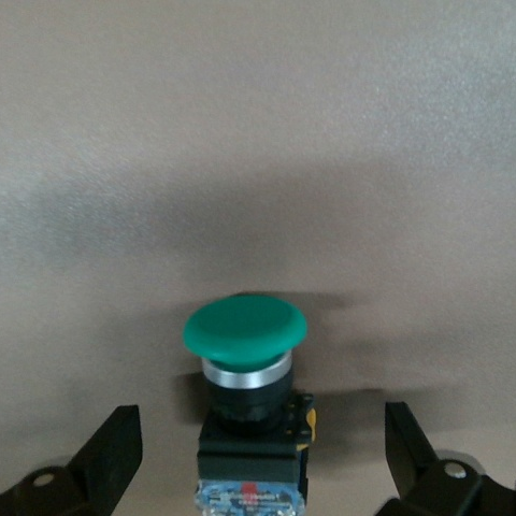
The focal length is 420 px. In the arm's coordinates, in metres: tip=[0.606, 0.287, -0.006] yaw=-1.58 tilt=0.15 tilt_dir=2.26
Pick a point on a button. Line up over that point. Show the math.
Button: at (245, 403)
Going straight down, the gripper lands at: (263, 411)
Error right in the picture ≈ 0.001 m
Error up in the picture ≈ 0.023 m
Picture right, in the arm's axes = (cos(yaw), sin(yaw)) = (cos(-1.58), sin(-1.58)) = (-0.009, -1.000)
Picture up, in the arm's axes = (-sin(yaw), cos(yaw)) = (1.000, -0.009)
Move = error right * picture right + error up * picture up = 0.001 * (-0.009, -1.000) + 0.023 * (1.000, -0.009) = (0.023, -0.001) m
Goal = tip + move = (0.606, 0.287) + (0.023, -0.001) = (0.629, 0.286) m
Distance to move = sqrt(0.023^2 + (-0.001)^2) = 0.023 m
Lined up already (within 0.02 m)? 0.023 >= 0.02, so no
